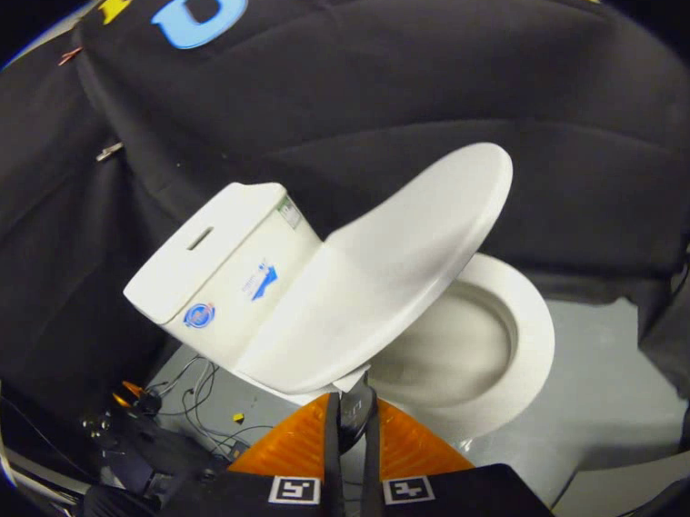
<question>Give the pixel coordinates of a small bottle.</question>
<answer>not in the image</answer>
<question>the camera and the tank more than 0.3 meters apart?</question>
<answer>yes</answer>
